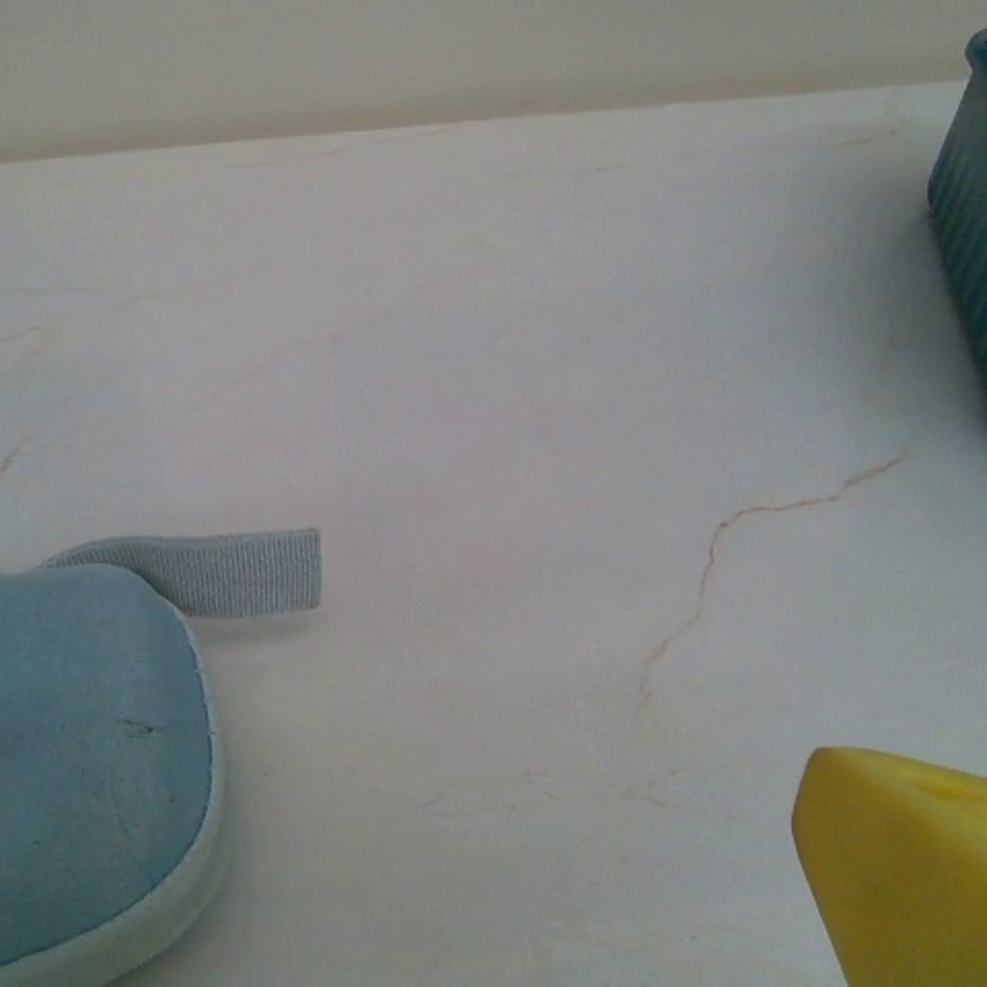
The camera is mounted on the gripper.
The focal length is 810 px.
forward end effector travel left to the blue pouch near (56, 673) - 47 millimeters.
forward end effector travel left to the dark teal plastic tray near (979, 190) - 233 millimeters.
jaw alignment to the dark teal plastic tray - Right by 210 millimeters, up by 46 millimeters.
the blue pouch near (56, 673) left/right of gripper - Left.
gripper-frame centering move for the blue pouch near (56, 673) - Left by 60 millimeters, down by 21 millimeters.
